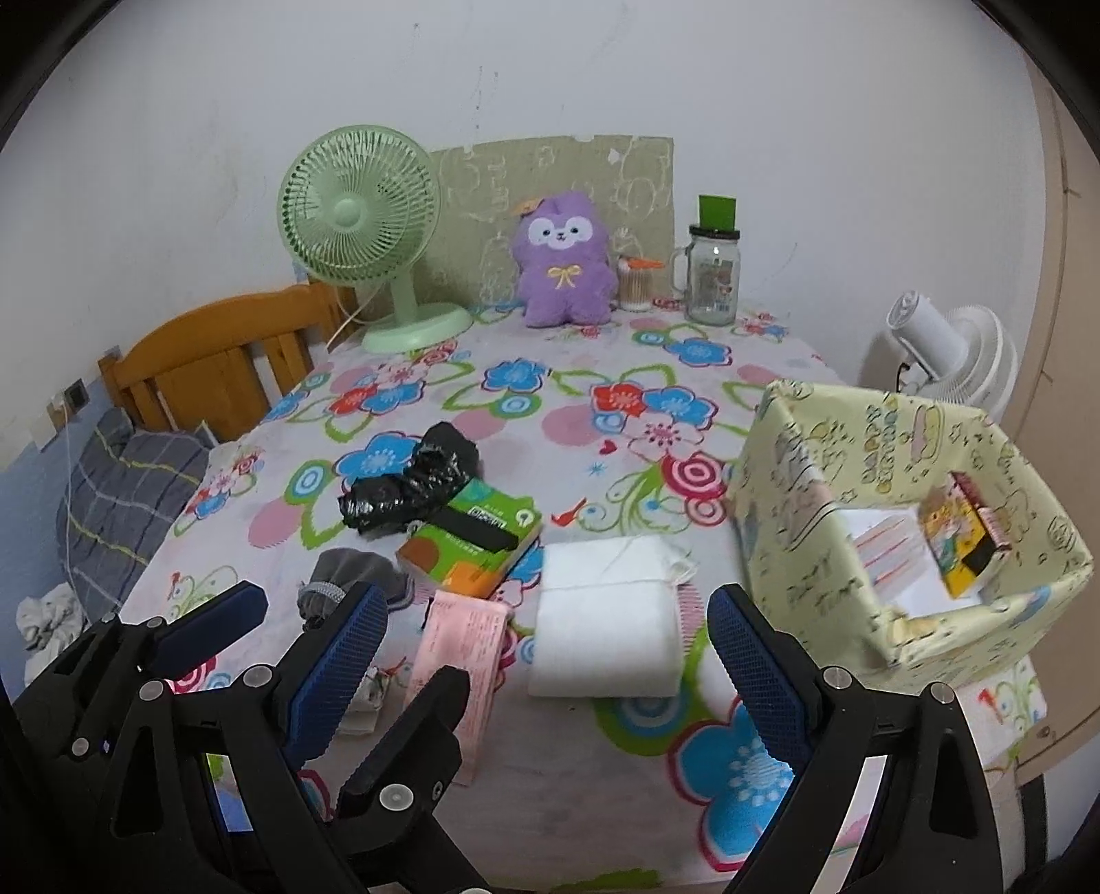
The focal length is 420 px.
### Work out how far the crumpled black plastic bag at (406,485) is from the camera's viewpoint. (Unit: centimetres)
28.2 cm

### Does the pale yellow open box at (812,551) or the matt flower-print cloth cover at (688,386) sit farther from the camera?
the matt flower-print cloth cover

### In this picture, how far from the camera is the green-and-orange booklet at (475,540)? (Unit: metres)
0.237 m

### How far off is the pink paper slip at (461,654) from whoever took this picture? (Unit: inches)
7.5 in

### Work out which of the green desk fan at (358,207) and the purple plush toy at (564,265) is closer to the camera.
the green desk fan

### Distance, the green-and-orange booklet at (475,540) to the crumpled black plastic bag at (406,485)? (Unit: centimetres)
7.8 cm

